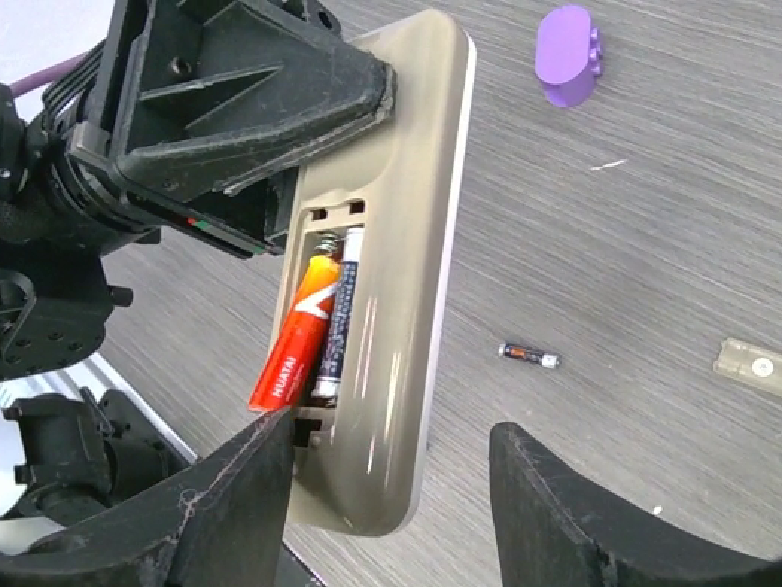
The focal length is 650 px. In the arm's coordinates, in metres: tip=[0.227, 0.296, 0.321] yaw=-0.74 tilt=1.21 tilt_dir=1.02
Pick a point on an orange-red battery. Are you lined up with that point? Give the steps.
Orange-red battery: pixel (298, 343)
Where the gripper would land if lowered straight down: (388, 432)
Offset right in the picture ~ -0.020 m
Offset up in the picture ~ 0.021 m
Picture right, in the arm's axes = (cos(yaw), sin(yaw)) = (cos(-0.74), sin(-0.74)) = (0.738, -0.674)
Picture up, in the arm's axes = (-sin(yaw), cos(yaw)) = (0.674, 0.738)
Move = offset right * picture right + offset up * picture up = -0.020 * (0.738, -0.674) + 0.021 * (0.674, 0.738) = (-0.001, 0.029) m
Target = tip + move = (0.227, 0.296) + (-0.001, 0.029) = (0.226, 0.325) m
Distance to move = sqrt((-0.001)**2 + 0.029**2) = 0.029 m
Lined up (within 0.02 m)? 0.029 >= 0.02, so no
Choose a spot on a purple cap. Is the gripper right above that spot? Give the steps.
Purple cap: pixel (566, 51)
Where the gripper would land if lowered straight down: (388, 432)
Offset right in the picture ~ 0.008 m
Offset up in the picture ~ 0.315 m
Picture right, in the arm's axes = (cos(yaw), sin(yaw)) = (cos(-0.74), sin(-0.74)) = (0.738, -0.674)
Picture up, in the arm's axes = (-sin(yaw), cos(yaw)) = (0.674, 0.738)
Move = offset right * picture right + offset up * picture up = 0.008 * (0.738, -0.674) + 0.315 * (0.674, 0.738) = (0.218, 0.227) m
Target = tip + move = (0.227, 0.296) + (0.218, 0.227) = (0.445, 0.523) m
Distance to move = sqrt(0.218**2 + 0.227**2) = 0.315 m
Lined up (within 0.02 m)? 0.315 >= 0.02, so no
